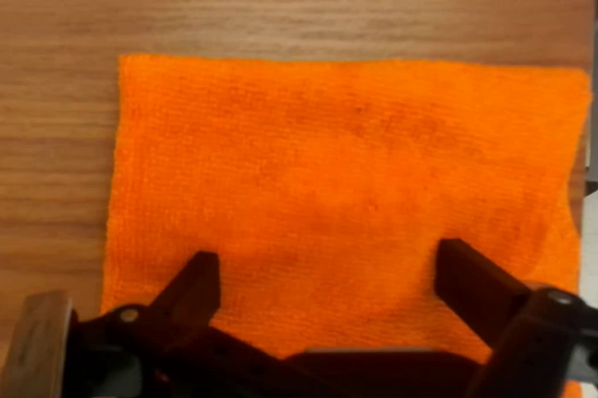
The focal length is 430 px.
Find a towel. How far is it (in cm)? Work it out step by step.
Location: (337, 145)
Edges: (109, 202), (573, 214)
Apparent span = √((573 - 109)² + (214 - 202)²) = 464 px
Actual span ≈ 17.0 cm
Distance = focal length × actual span / apparent span = 430 × 17.0 / 464 = 15.8 cm
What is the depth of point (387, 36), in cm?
15.2
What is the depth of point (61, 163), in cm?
14.7
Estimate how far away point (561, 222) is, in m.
0.158
